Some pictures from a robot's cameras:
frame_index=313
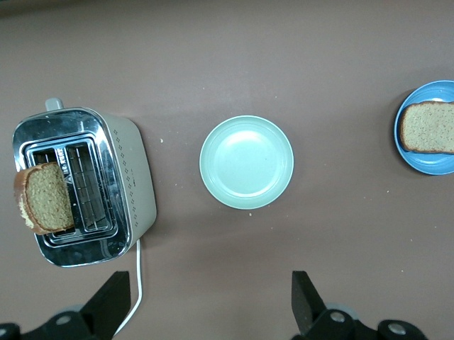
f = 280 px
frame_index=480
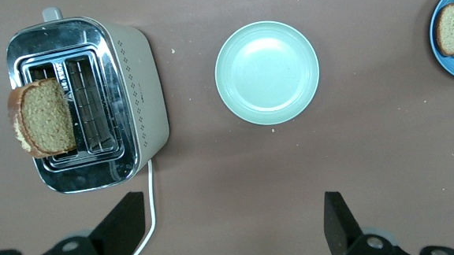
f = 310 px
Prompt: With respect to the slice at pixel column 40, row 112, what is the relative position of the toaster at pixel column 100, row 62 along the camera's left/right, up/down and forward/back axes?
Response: 0.074m to the right, 0.070m up, 0.017m forward

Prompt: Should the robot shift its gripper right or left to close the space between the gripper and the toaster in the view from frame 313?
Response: Left

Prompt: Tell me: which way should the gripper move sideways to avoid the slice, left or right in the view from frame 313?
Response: Right

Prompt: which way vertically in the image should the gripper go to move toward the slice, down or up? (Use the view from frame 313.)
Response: Up

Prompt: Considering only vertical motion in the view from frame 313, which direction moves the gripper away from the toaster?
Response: Down

